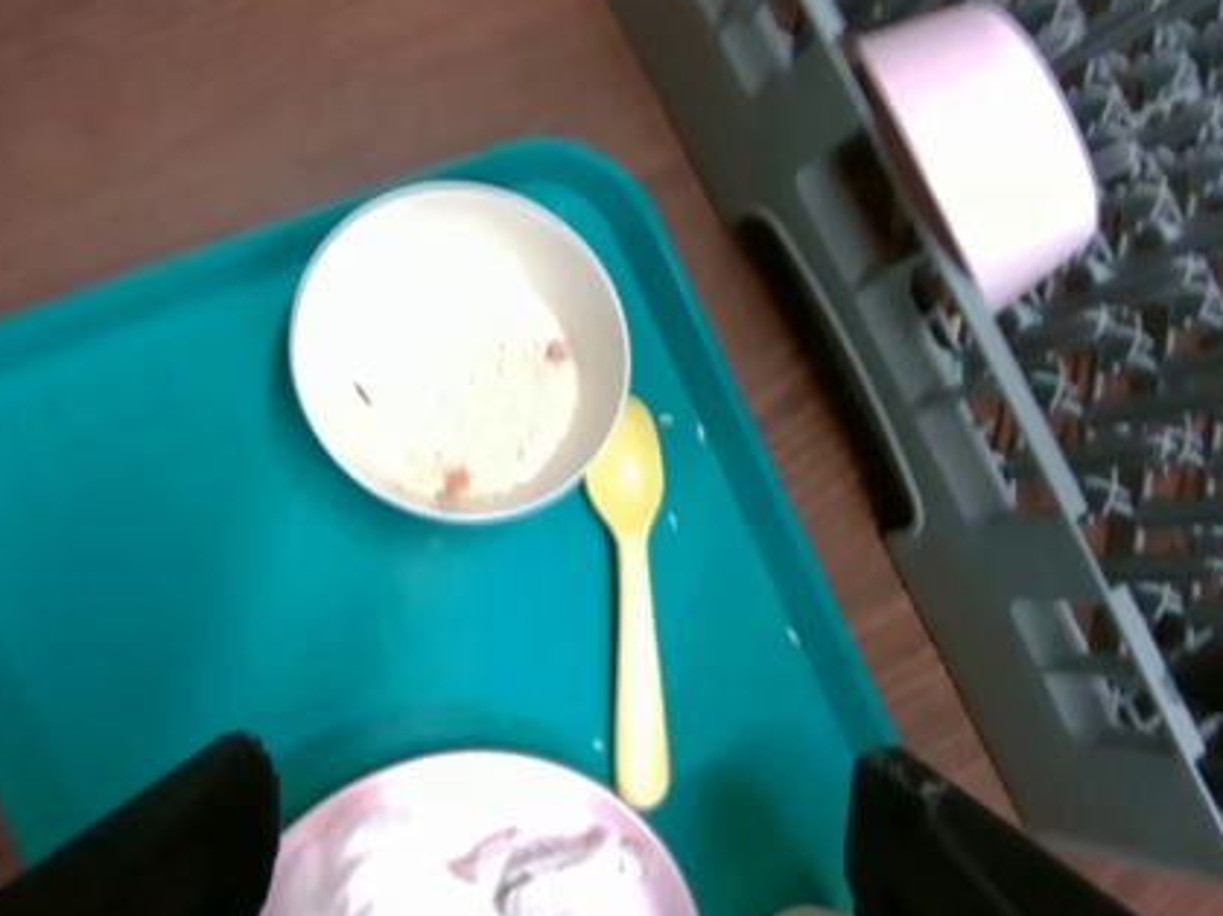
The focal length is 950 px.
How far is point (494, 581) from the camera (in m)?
0.370
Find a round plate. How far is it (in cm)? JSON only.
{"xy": [477, 794], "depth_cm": 34.3}
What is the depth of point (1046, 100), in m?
0.308
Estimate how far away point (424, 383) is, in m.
0.359
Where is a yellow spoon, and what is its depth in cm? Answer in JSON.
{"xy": [626, 474], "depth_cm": 37.9}
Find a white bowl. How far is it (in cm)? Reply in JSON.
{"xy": [430, 220], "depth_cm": 34.4}
